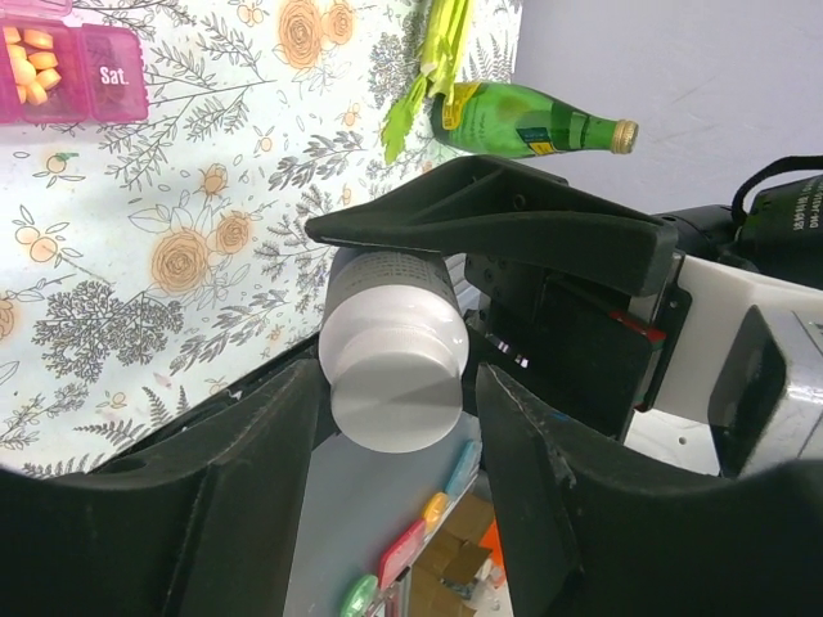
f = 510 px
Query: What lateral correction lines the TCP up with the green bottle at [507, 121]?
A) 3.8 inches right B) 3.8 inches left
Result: A) 3.8 inches right
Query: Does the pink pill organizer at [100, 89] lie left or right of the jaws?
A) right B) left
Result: B) left
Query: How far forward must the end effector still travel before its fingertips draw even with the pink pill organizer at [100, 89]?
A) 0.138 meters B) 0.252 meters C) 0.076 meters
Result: A) 0.138 meters
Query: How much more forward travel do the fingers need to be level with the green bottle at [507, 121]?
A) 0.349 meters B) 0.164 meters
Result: A) 0.349 meters
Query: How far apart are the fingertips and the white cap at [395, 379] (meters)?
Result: 0.005 meters
